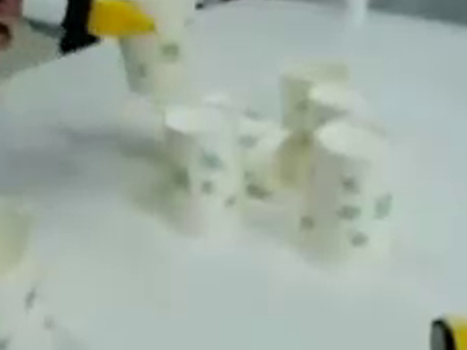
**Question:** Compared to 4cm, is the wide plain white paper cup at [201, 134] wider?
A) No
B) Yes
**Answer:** B)

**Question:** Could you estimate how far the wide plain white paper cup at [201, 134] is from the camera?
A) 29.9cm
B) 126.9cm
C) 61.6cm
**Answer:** A)

